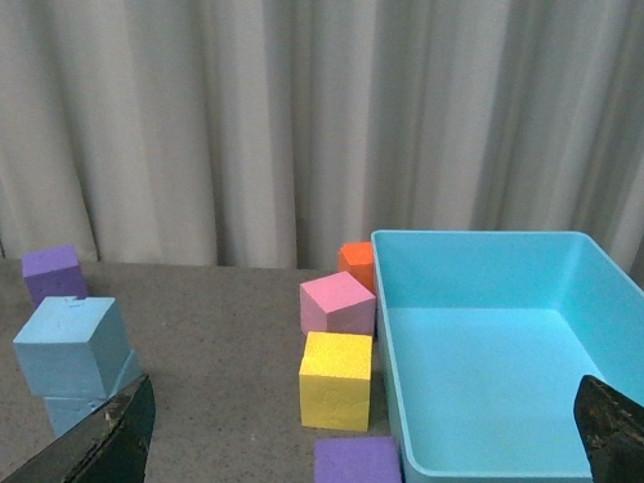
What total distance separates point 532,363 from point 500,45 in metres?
0.343

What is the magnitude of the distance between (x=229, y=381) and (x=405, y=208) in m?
0.363

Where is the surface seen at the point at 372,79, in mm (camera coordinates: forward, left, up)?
(603, -58, 186)

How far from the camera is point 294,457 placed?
42.1 cm

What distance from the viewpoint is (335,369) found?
428 millimetres

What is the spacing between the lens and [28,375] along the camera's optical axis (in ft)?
1.280

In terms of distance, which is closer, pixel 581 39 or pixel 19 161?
pixel 581 39

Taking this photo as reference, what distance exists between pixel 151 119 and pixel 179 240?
0.167m

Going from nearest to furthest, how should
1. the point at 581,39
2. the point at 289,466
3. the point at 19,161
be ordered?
the point at 289,466 < the point at 581,39 < the point at 19,161

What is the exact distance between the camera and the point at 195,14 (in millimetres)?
599

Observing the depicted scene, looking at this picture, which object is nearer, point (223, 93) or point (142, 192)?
point (223, 93)

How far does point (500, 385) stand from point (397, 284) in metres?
0.169

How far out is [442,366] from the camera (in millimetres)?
522

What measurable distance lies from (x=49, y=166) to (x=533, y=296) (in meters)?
0.622

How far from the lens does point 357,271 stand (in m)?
0.591

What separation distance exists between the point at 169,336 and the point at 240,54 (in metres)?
0.328

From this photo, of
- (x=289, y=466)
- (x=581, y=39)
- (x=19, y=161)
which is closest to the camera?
(x=289, y=466)

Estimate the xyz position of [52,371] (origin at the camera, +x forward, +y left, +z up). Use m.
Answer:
(0.389, 0.211, -0.101)

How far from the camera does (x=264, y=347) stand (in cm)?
55.5

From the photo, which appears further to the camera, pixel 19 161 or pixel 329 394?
pixel 19 161

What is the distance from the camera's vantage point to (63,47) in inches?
24.12

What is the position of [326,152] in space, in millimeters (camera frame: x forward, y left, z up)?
(681, -6, 116)

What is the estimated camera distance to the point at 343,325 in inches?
20.41
